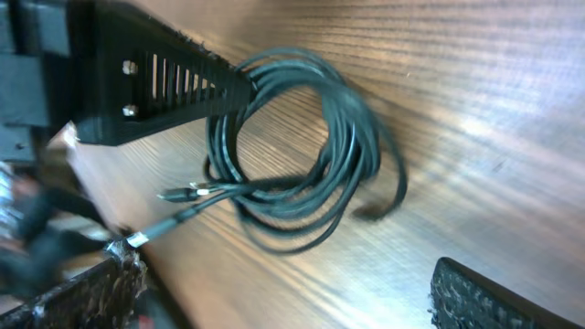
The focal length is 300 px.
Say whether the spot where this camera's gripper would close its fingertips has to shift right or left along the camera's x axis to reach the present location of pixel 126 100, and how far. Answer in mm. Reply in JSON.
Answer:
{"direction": "left", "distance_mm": 80}

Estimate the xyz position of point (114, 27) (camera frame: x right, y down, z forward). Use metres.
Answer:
(-0.076, -0.059, 0.128)

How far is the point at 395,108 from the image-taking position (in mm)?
207

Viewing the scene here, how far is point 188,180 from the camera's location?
0.396 meters

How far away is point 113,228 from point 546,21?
70.4 cm

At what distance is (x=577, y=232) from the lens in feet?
0.489

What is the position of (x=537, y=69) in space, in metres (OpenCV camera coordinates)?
(0.131, -0.049, 0.156)

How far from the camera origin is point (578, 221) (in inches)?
5.85

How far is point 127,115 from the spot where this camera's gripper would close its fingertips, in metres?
0.114

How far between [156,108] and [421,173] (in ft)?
0.550

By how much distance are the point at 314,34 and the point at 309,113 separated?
6.7cm

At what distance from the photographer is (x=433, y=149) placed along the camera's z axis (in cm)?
19.2

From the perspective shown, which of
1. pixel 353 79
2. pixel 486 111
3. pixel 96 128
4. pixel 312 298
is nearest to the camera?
pixel 96 128

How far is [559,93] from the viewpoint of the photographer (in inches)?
5.93

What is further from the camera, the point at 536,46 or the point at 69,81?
the point at 536,46

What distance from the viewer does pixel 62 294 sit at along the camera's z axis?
6.6cm

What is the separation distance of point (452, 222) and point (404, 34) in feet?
0.422

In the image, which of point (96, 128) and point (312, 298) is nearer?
point (96, 128)

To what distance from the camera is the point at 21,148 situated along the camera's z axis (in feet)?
0.391

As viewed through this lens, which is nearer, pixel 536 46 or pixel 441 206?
pixel 536 46

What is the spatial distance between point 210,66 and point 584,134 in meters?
0.192

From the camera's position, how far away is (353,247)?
23.5 centimetres

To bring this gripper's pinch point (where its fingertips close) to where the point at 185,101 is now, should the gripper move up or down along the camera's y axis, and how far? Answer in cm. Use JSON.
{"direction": "up", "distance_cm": 6.8}

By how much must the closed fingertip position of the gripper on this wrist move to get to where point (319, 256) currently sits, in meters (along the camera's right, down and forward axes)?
(0.026, 0.046, 0.163)

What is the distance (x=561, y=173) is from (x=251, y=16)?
279mm

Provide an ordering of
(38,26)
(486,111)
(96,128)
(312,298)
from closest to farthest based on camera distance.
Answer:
1. (38,26)
2. (96,128)
3. (486,111)
4. (312,298)

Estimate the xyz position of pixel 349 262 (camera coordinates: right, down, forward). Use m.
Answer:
(0.048, 0.080, 0.238)
